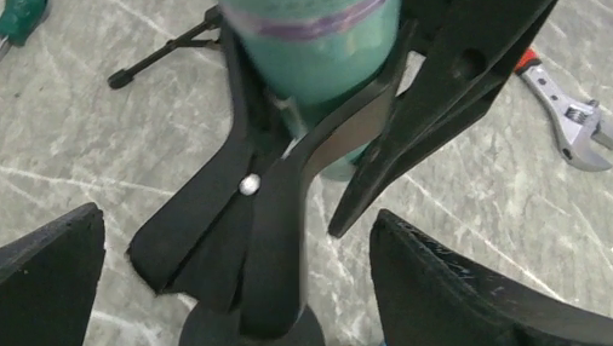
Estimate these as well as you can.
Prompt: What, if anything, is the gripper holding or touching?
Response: It doesn't appear to be holding anything, though a black object sits between its fingers.

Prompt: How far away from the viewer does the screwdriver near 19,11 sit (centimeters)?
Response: 44.1

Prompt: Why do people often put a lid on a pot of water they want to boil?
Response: A lid traps heat, so the water boils faster.

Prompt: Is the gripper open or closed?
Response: Open

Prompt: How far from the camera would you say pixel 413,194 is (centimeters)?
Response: 48.2

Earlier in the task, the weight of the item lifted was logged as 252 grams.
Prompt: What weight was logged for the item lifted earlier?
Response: 252 grams

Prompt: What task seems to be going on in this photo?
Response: The gripper seems to be reaching for or handling a black clamp-like holder with a teal cylinder in it.

